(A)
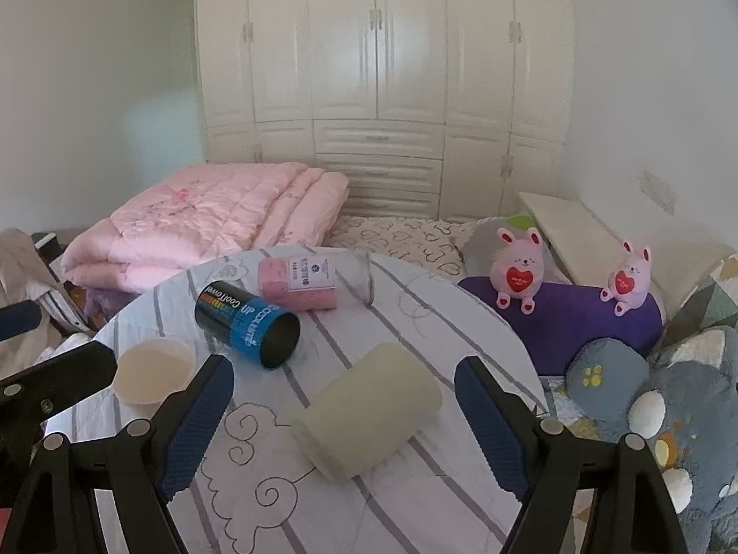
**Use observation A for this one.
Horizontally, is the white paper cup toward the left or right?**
Left

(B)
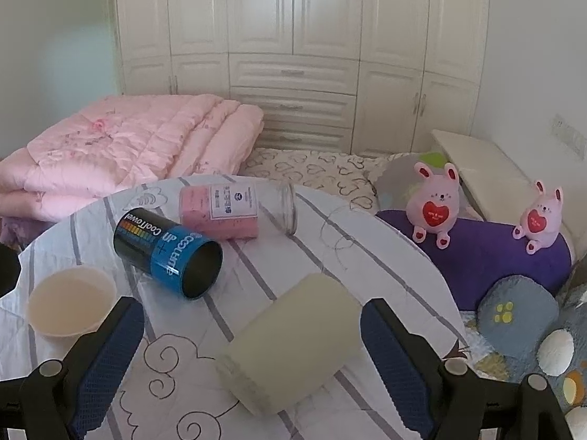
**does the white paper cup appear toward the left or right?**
Left

